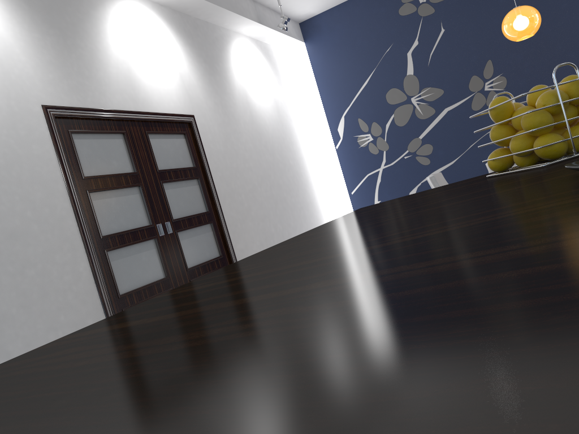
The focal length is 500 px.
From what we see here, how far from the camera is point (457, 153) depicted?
6.82m

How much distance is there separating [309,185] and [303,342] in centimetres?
690

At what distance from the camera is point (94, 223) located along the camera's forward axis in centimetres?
361

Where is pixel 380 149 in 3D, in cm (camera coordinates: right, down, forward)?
(132, -98, 725)

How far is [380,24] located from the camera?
23.0 ft

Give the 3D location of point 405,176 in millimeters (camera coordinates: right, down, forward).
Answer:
(1652, -586, 7164)

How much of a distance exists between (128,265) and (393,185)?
4.47m

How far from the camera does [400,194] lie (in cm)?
723

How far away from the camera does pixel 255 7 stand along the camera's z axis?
20.6 ft

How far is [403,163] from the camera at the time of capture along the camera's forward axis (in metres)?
7.14

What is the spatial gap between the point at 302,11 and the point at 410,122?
2182mm

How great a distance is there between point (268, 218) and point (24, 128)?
119 inches

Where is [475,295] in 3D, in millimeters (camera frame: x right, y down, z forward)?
(86, 36, 231)

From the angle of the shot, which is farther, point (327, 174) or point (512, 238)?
point (327, 174)

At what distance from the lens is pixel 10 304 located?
290cm

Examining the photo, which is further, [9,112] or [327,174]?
[327,174]

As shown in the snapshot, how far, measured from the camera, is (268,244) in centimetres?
569

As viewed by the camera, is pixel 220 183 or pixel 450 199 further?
pixel 220 183

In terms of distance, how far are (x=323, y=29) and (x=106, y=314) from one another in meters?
5.48

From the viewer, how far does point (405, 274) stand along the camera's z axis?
32 centimetres

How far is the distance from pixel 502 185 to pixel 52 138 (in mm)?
3336

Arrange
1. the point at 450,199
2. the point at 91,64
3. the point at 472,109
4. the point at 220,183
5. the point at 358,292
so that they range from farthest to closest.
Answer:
the point at 472,109 → the point at 220,183 → the point at 91,64 → the point at 450,199 → the point at 358,292

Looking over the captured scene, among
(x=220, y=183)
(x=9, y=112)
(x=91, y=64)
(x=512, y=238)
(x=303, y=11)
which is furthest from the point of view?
(x=303, y=11)
